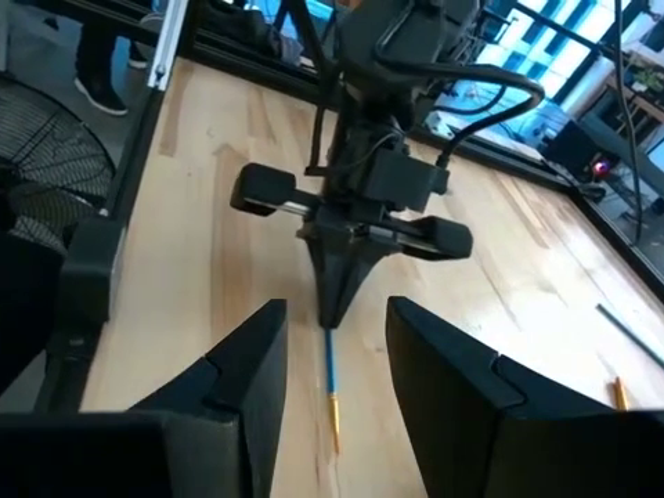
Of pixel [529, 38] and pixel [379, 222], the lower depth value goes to pixel [379, 222].
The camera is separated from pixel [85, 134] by ninety-three centimetres.
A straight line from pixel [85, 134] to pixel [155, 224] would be seventy-five centimetres long.
